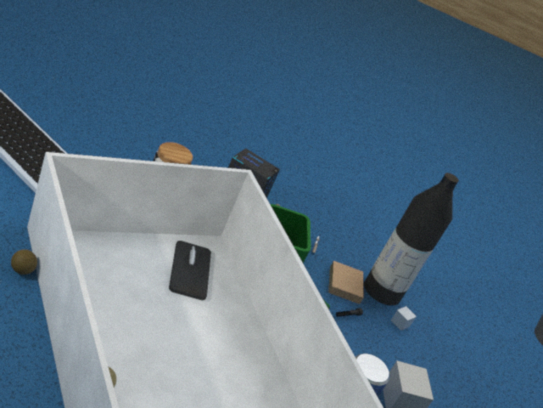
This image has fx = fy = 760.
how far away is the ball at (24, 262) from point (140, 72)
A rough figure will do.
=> about 88 cm
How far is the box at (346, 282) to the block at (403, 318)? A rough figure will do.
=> about 14 cm
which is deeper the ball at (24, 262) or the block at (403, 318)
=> the block
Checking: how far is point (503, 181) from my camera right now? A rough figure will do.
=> about 233 cm
